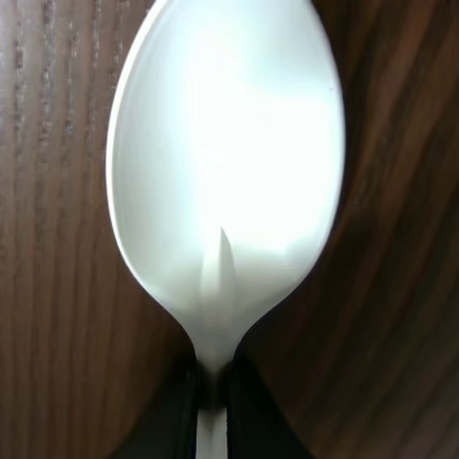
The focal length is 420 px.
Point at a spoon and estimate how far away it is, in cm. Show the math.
Pixel: (227, 131)
Edges: (107, 189), (339, 189)
Apparent size = 339 - 107 = 232 px
Actual size ~ 4.3 cm
Depth = focal length * actual size / apparent size = 420 * 4.3 / 232 = 7.8 cm
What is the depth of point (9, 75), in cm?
6.9
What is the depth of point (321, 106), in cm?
7.1
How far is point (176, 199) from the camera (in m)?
0.08
